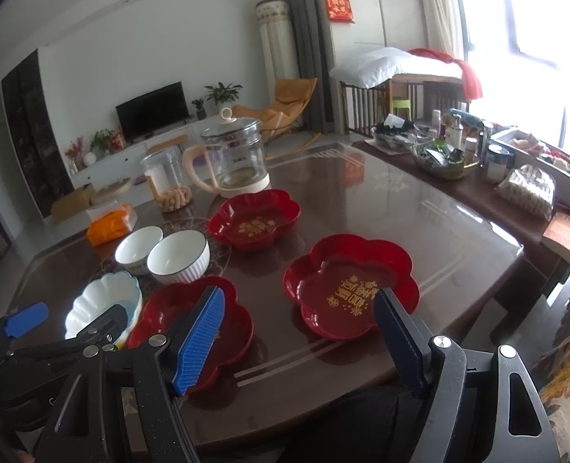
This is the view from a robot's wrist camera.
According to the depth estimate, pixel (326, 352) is 27 cm from the camera.
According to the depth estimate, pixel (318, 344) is 28 cm from the camera.
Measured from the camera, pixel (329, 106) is 245 cm away.
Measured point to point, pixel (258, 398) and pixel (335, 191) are 47 cm apart.
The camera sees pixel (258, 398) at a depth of 24 cm.
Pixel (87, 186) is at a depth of 229 cm.
